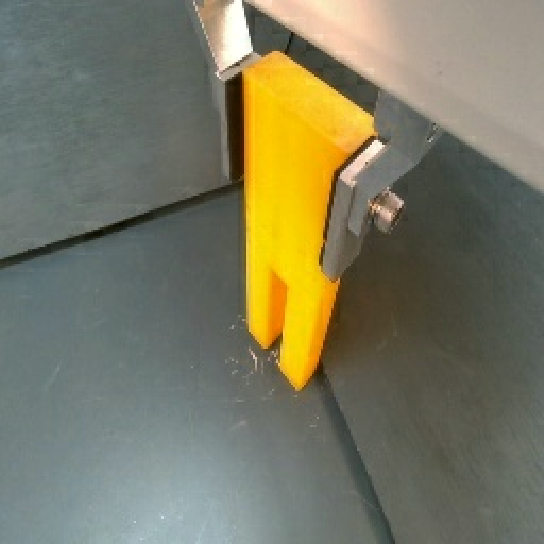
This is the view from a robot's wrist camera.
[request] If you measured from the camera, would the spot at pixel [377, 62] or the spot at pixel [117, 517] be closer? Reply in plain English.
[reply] Should be the spot at pixel [377, 62].
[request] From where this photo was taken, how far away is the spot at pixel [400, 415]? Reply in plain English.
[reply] The depth is 7.4 inches.
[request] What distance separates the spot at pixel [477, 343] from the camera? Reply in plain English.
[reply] I'd estimate 6.7 inches.
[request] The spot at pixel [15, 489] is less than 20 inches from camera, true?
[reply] yes
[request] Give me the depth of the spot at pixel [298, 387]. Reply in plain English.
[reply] Approximately 8.9 inches.
